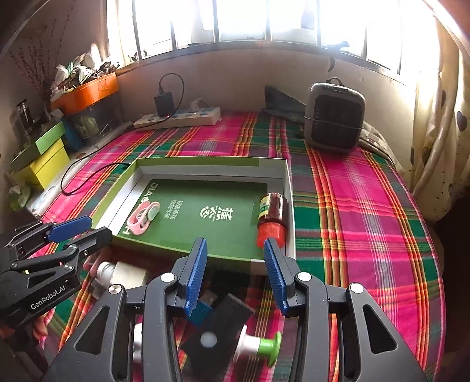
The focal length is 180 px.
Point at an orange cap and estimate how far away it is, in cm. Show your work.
Location: (268, 230)
Edge pixels: (257, 235), (285, 235)
Size in pixels = 285 - 257 = 28 px
True size ≈ 2.8 cm
Distance = focal length * true size / size in pixels = 180 * 2.8 / 28 = 18.0 cm
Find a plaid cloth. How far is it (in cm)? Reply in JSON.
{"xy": [361, 230], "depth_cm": 19.1}
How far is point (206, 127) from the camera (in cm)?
42.1
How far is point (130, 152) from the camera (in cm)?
36.9
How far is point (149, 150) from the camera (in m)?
0.36
